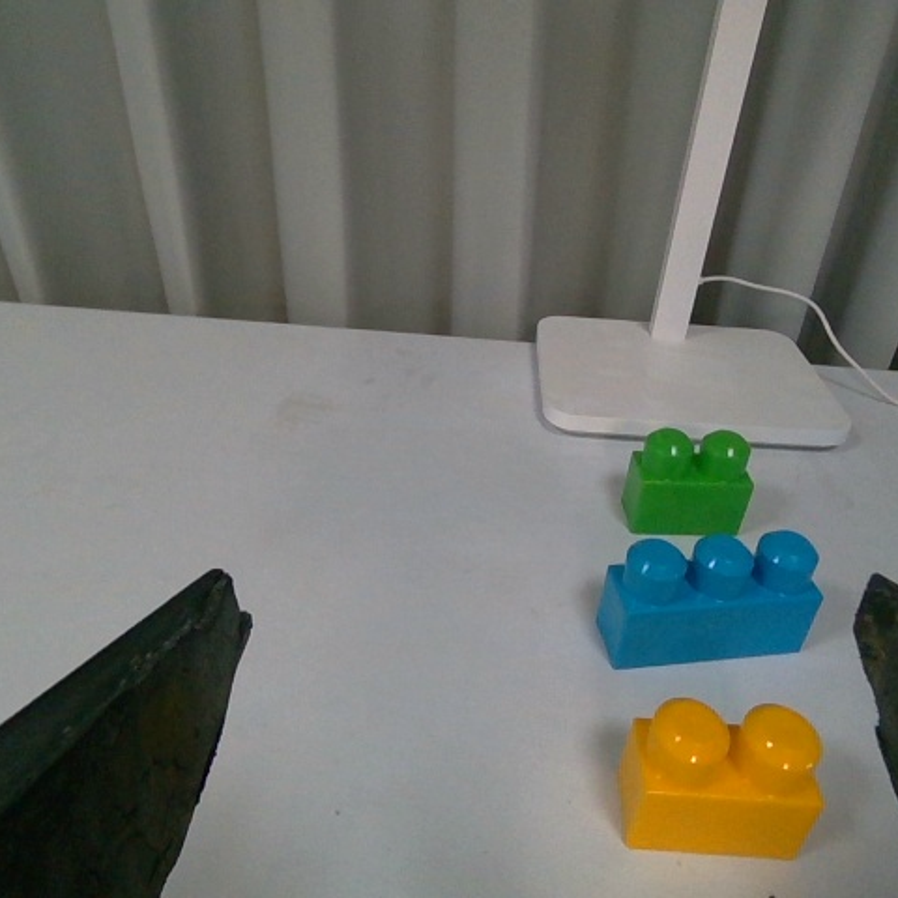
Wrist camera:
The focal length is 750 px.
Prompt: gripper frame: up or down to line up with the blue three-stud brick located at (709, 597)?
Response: down

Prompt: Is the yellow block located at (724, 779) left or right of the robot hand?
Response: right

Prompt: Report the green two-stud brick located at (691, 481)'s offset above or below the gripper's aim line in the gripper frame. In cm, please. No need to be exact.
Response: down 15 cm

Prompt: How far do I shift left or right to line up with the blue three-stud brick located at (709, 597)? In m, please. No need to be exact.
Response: right 0.10 m

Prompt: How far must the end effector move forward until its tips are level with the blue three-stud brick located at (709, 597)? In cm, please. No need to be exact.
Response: 18 cm

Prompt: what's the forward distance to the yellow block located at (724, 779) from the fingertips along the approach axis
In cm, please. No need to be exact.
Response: 9 cm

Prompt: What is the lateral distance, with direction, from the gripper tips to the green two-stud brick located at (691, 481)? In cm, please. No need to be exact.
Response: right 11 cm

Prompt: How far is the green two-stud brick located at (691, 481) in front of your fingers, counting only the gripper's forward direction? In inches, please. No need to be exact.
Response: 10 in

